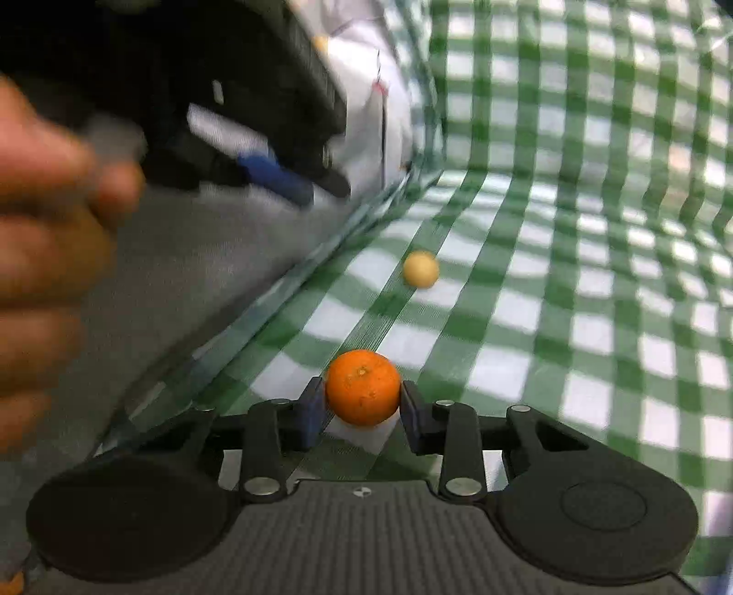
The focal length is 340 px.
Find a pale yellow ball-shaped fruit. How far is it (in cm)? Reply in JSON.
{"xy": [421, 269], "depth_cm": 25.3}
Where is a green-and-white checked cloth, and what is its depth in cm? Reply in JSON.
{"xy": [572, 283], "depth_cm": 24.5}
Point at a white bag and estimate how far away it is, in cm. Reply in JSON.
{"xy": [366, 91], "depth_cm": 28.8}
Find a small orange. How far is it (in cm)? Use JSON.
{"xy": [362, 386], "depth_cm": 12.7}
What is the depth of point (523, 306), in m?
0.235
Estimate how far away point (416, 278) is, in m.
0.255
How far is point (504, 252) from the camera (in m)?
0.283
